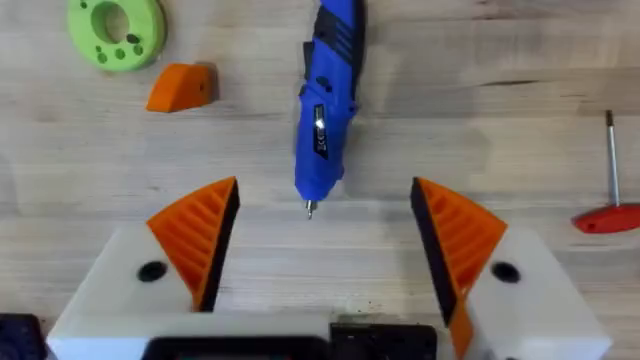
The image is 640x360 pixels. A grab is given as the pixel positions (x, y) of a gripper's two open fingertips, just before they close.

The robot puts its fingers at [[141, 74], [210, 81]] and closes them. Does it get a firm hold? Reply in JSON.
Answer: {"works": true}

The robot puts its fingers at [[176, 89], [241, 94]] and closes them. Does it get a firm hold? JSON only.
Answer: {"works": false, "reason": "finger_hits_object"}

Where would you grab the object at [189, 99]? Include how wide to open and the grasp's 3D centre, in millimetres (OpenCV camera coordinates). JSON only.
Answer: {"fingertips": [[171, 129], [178, 48]], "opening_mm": 71, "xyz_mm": [-131, -74, 320]}

